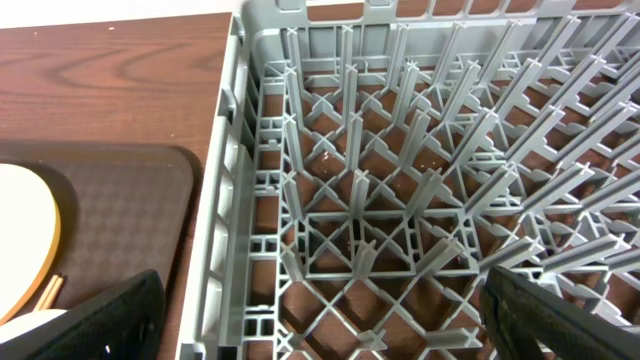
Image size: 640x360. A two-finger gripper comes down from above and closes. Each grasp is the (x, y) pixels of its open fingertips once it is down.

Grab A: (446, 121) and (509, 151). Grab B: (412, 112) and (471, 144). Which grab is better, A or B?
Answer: A

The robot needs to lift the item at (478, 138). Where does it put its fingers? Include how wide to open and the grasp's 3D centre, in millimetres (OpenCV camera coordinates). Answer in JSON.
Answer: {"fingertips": [[457, 122], [496, 147]], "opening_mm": 39, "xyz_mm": [140, -38, 283]}

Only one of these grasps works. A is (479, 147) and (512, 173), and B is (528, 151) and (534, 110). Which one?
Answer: B

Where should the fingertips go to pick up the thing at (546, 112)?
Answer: [[516, 122], [555, 141]]

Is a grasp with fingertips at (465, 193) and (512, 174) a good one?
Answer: Yes

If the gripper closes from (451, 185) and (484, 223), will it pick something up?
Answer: No

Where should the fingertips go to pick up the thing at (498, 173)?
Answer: [[463, 169], [523, 210]]

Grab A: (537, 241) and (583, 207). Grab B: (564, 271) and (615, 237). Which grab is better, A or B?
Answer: B

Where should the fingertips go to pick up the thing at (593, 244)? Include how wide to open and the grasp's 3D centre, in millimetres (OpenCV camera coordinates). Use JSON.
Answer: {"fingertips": [[582, 232], [584, 272]], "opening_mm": 30, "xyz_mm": [191, 52, 230]}

